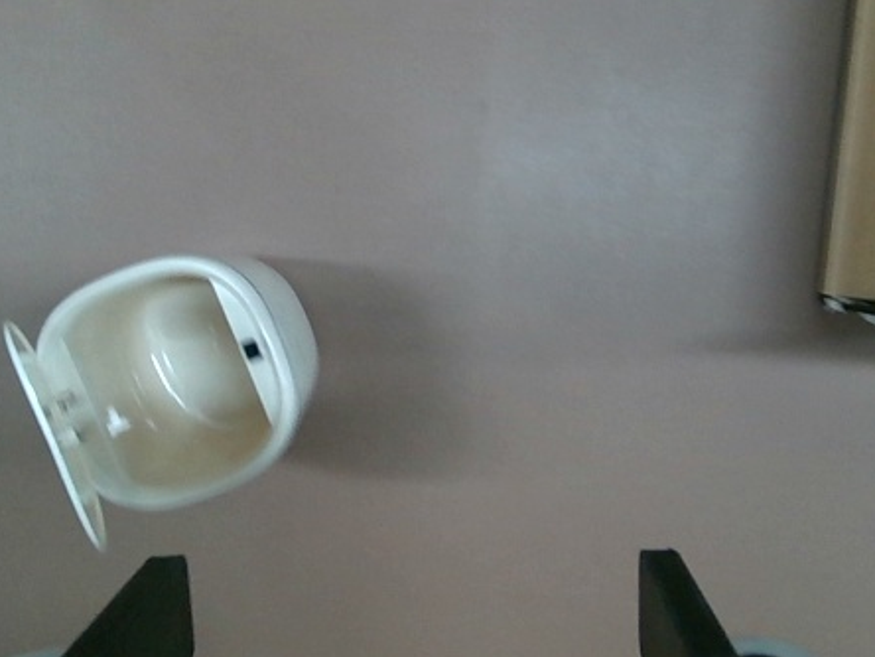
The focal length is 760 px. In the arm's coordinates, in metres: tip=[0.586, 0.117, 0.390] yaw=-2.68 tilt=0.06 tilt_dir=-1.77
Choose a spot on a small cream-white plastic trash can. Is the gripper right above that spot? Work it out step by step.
Small cream-white plastic trash can: pixel (176, 383)
Going straight down, the gripper lands at: (439, 314)
Gap right in the picture: about -0.173 m
Gap up in the picture: about -0.036 m
Picture right, in the arm's axes = (cos(yaw), sin(yaw)) = (cos(-2.68), sin(-2.68)) = (-0.895, -0.445)
Picture up, in the arm's axes = (-sin(yaw), cos(yaw)) = (0.445, -0.895)
Move = gap right * picture right + gap up * picture up = -0.173 * (-0.895, -0.445) + (-0.036) * (0.445, -0.895) = (0.139, 0.109) m
New position = tip + move = (0.586, 0.117) + (0.139, 0.109) = (0.725, 0.226) m
Distance to move = sqrt(0.139^2 + 0.109^2) = 0.177 m
Lined up (within 0.02 m)? 0.177 >= 0.02, so no
